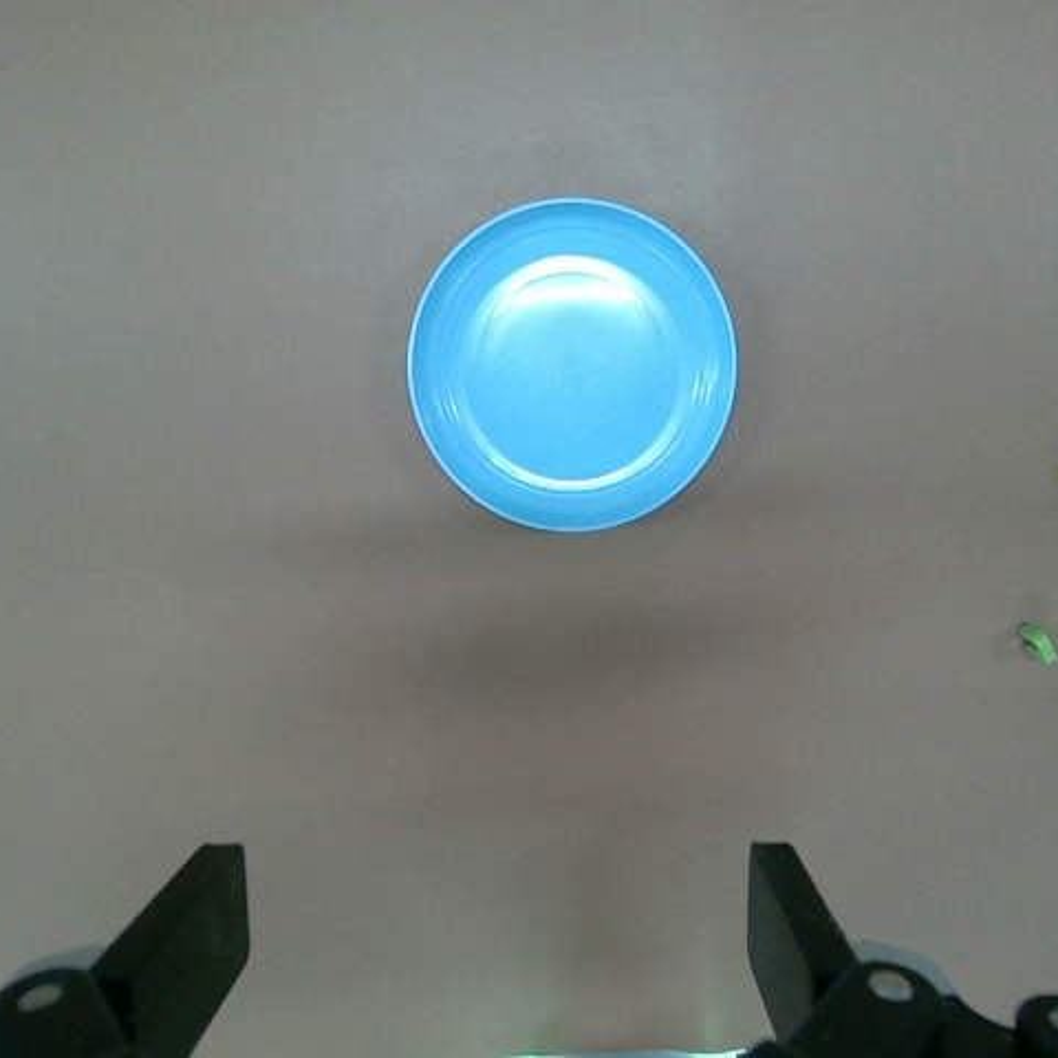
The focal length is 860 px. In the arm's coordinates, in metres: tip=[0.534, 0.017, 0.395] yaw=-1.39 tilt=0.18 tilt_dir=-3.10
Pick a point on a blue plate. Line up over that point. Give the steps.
Blue plate: pixel (574, 347)
Going straight down, the gripper lands at: (553, 470)
Error right in the picture ≈ 0.014 m
Error up in the picture ≈ 0.076 m
Picture right, in the arm's axes = (cos(yaw), sin(yaw)) = (cos(-1.39), sin(-1.39)) = (0.180, -0.984)
Picture up, in the arm's axes = (-sin(yaw), cos(yaw)) = (0.984, 0.180)
Move = error right × picture right + error up × picture up = 0.014 × (0.180, -0.984) + 0.076 × (0.984, 0.180) = (0.077, 0.000) m
New position = tip + move = (0.534, 0.017) + (0.077, 0.000) = (0.611, 0.017) m
Length of the move = √(0.077² + 0.000²) = 0.077 m
Lined up to begin with (within 0.02 m)? 0.077 ≥ 0.02, so no
